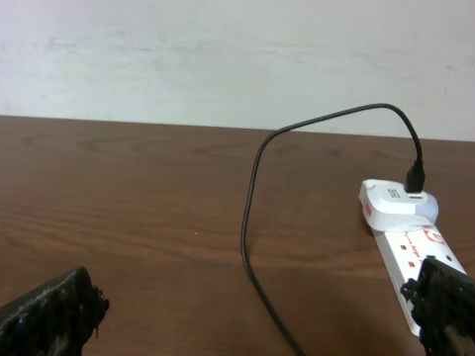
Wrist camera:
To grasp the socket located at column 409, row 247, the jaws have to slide right.
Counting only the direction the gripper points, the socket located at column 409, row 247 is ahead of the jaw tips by 183 millimeters.
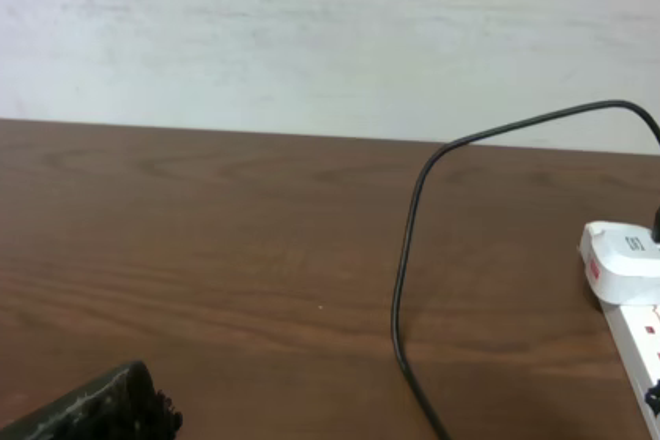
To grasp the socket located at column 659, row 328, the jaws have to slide right.
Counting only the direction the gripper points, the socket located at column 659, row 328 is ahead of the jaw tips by 185 millimeters.
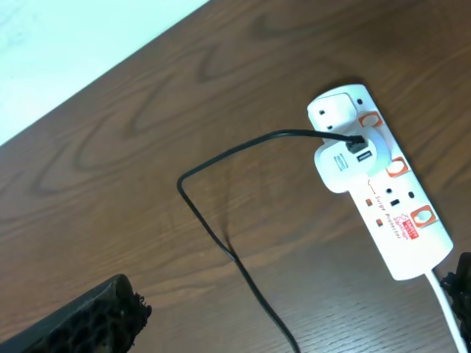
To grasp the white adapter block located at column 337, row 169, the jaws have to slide right.
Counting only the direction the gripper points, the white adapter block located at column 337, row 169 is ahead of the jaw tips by 208 millimeters.
